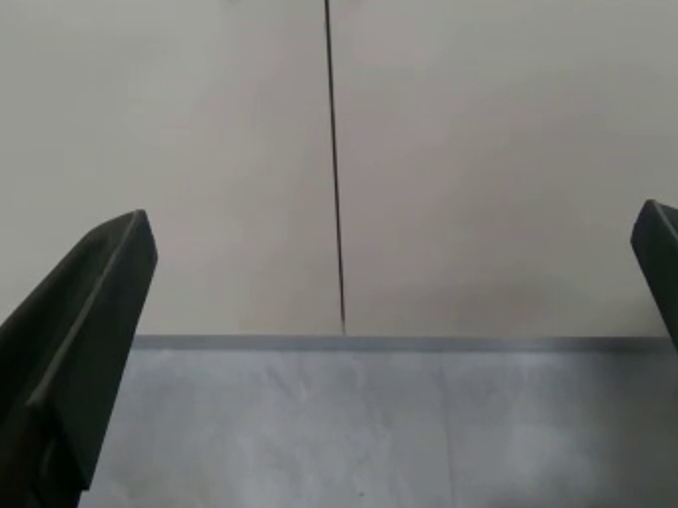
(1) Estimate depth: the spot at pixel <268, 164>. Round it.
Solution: 50 centimetres
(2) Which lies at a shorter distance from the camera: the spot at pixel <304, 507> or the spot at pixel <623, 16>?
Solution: The spot at pixel <623, 16>
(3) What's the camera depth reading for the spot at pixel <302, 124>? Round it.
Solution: 47 centimetres
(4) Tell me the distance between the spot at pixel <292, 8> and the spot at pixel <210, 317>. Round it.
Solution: 35 centimetres
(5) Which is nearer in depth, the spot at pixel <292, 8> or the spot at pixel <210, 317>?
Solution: The spot at pixel <292, 8>
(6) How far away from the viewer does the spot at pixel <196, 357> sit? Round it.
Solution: 79 centimetres
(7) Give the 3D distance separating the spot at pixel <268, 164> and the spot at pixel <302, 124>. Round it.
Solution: 5 centimetres
